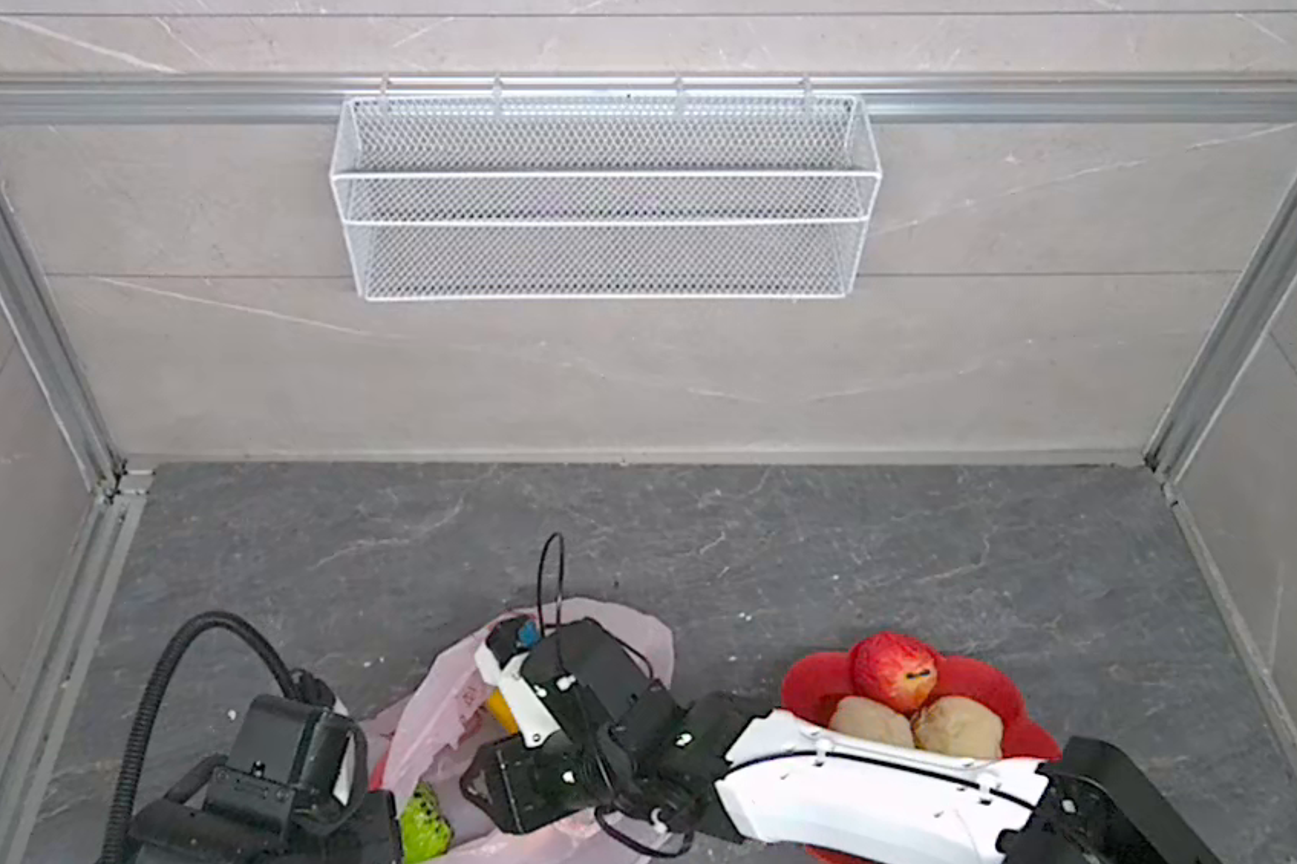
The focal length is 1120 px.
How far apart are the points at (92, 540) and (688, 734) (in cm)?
83.4
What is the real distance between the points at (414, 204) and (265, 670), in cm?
41.5
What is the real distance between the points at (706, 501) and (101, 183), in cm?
66.1
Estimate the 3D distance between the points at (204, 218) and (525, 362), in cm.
34.0
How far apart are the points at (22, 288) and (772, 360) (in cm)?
74.0
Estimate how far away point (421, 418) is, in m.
1.237
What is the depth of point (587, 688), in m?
0.688
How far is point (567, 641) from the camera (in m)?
0.721
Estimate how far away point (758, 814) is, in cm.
62.8
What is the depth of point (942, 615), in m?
1.105
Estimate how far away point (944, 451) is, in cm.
127.2
